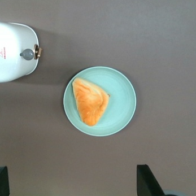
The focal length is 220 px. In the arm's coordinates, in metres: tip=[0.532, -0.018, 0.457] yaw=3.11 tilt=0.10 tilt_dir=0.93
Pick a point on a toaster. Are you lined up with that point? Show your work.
Toaster: pixel (13, 60)
Going straight down, the gripper lands at: (95, 73)
Offset right in the picture: about -0.163 m
Offset up in the picture: about 0.050 m
Picture right, in the arm's axes = (cos(yaw), sin(yaw)) = (cos(3.11), sin(3.11)) = (-1.000, 0.032)
Picture up, in the arm's axes = (-sin(yaw), cos(yaw)) = (-0.032, -1.000)
Move = offset right * picture right + offset up * picture up = -0.163 * (-1.000, 0.032) + 0.050 * (-0.032, -1.000) = (0.161, -0.055) m
Goal = tip + move = (0.532, -0.018) + (0.161, -0.055) = (0.693, -0.073) m
Length of the move = sqrt(0.161^2 + (-0.055)^2) = 0.170 m
Lined up (within 0.02 m)? 0.170 >= 0.02, so no
